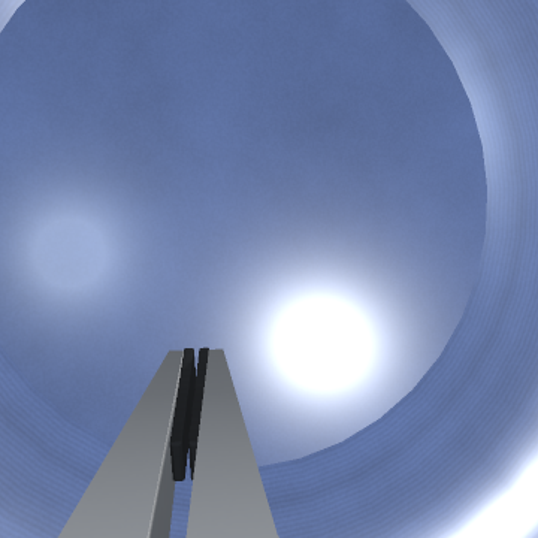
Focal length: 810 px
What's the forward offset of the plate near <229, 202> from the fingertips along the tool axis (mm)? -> 102mm.
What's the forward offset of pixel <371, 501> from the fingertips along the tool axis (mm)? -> 74mm.
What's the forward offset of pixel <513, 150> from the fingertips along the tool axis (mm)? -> 127mm.
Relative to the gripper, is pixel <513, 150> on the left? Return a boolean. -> False
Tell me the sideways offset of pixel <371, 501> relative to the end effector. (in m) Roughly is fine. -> 0.04m right.
